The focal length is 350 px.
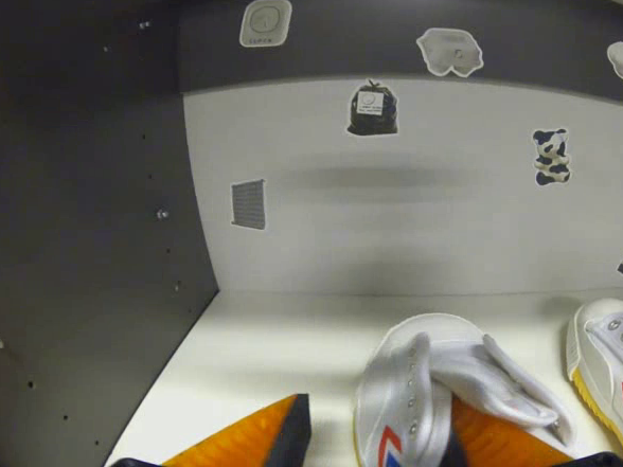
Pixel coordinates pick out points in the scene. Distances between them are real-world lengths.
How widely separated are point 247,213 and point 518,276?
253mm

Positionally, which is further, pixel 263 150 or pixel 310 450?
pixel 263 150

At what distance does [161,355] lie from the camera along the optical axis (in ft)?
0.71

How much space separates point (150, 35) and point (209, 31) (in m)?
0.05

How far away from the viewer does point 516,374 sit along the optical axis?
0.373 ft

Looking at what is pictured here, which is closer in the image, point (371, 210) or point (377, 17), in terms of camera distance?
point (377, 17)

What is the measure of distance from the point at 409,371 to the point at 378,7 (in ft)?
0.82

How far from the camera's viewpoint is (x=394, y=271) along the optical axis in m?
0.28

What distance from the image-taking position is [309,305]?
284 mm

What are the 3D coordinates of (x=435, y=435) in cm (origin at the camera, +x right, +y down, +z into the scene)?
(4.1, 8.2, 9.4)

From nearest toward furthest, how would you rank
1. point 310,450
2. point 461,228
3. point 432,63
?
point 310,450 → point 432,63 → point 461,228

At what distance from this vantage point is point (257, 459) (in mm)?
86

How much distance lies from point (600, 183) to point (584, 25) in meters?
0.16

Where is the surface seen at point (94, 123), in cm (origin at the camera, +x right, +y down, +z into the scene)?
(-12.4, -7.0, 15.3)

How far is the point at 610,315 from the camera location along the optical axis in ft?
0.50

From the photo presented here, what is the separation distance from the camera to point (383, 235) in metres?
0.27

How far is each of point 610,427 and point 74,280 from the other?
303mm

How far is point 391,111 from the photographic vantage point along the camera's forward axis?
0.727 ft

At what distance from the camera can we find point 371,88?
8.48 inches

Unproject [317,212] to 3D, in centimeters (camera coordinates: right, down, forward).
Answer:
(0.4, -1.9, 27.2)

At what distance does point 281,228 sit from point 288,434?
0.656ft

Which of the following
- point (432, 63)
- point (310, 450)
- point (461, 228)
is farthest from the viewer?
point (461, 228)
